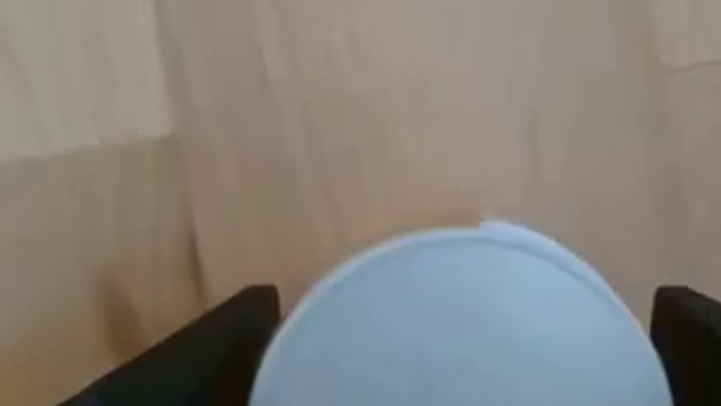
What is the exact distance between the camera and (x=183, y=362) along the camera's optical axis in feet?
0.26

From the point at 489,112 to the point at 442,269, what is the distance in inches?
2.88

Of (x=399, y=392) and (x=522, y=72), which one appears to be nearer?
(x=399, y=392)

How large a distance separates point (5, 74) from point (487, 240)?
104 mm

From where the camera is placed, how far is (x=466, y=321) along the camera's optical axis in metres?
0.08

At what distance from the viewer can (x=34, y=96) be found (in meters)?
0.14

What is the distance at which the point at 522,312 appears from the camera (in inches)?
3.12

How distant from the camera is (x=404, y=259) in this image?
0.261 ft

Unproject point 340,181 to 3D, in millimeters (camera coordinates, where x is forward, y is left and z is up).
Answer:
(145, 4, 4)

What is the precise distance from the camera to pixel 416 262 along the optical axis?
8.0 centimetres

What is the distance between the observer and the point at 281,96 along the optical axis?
145mm

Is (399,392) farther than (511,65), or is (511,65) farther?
(511,65)

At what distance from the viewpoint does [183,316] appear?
0.14 metres

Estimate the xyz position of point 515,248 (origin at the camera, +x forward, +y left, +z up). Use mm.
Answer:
(80, -16, -5)

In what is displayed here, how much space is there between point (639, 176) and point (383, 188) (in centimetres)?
5.1

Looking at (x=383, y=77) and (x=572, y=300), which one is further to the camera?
(x=383, y=77)

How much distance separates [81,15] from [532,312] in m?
0.10

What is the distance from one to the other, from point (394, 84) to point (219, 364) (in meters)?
0.08

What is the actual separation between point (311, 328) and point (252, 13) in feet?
0.27

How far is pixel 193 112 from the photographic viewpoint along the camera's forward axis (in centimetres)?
14.4

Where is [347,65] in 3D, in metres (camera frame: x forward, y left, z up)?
(0.145, 0.002, 0.026)
